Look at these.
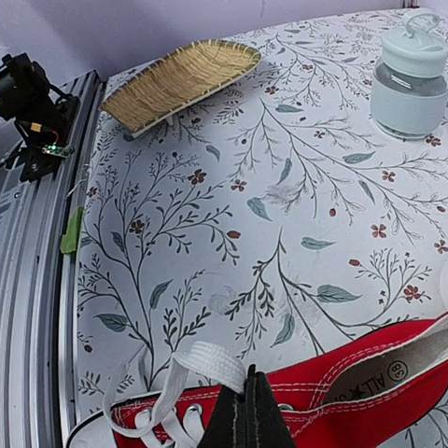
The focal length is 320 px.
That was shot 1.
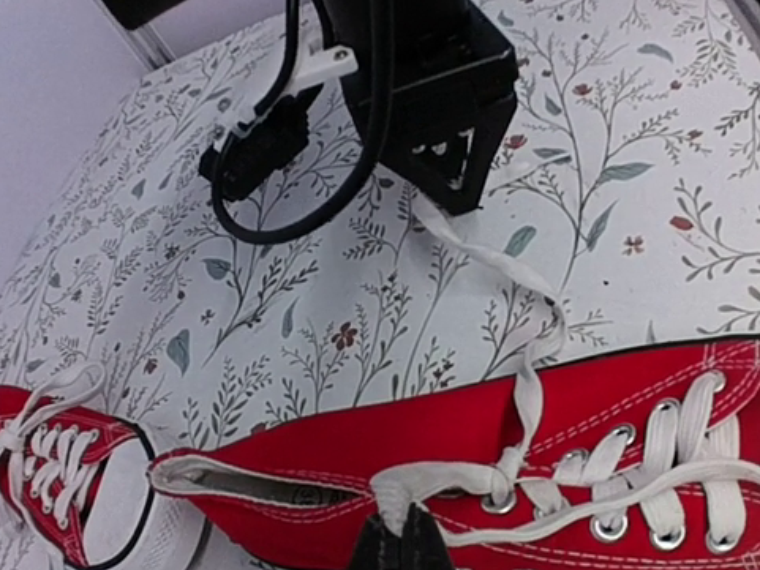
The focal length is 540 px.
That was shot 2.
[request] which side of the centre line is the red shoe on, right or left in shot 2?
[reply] left
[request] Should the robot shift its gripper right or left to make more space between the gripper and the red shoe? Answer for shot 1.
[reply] left
